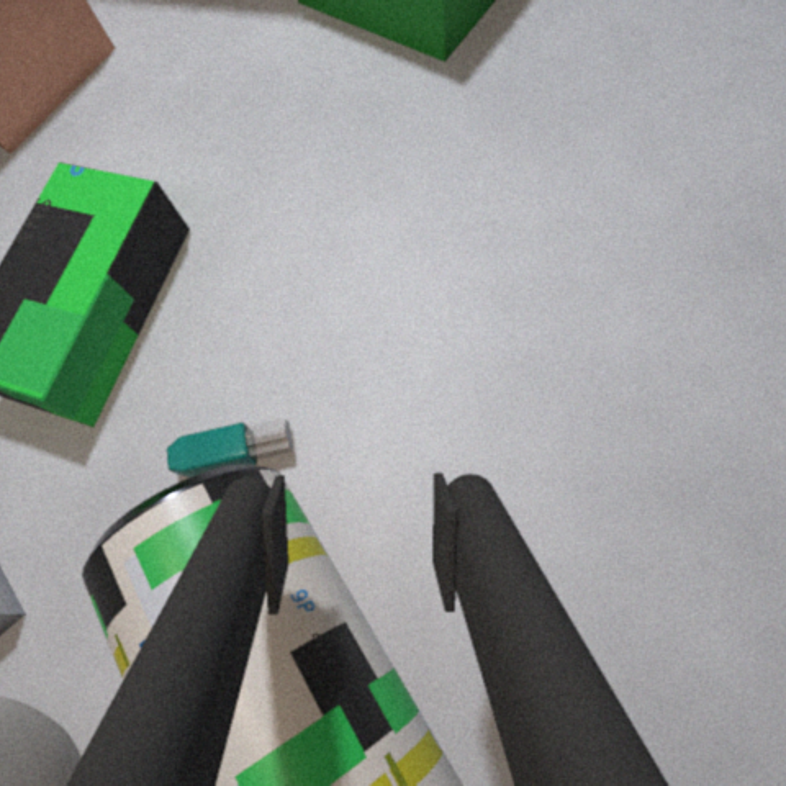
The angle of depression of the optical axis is 69°.
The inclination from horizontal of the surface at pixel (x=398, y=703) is 73°.
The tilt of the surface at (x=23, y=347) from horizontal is 0°.
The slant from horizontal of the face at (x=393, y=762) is 49°.
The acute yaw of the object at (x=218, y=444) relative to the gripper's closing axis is 9°.
